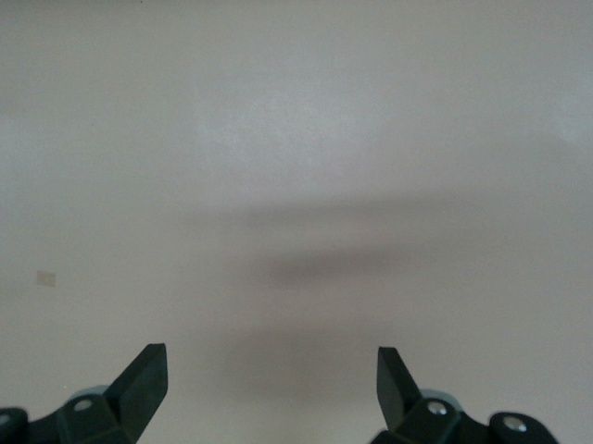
Q1. I want to know how far the surface at 381,104 is from the camera.
A1. 53 cm

Q2. I want to know how far the surface at 31,144 is from the camera.
A2. 54 cm

Q3. I want to know how far the surface at 83,70 is from the camera.
A3. 53 cm

Q4. I want to know how far the surface at 101,282 is from the camera.
A4. 58 cm

Q5. I want to know how far the surface at 443,264 is from the camera.
A5. 57 cm

Q6. I want to know how far the surface at 446,78 is from the camera.
A6. 52 cm

Q7. depth from camera for the surface at 264,103
A7. 53 cm

Q8. what's the real distance the surface at 443,264 to the surface at 446,78
A8. 28 cm

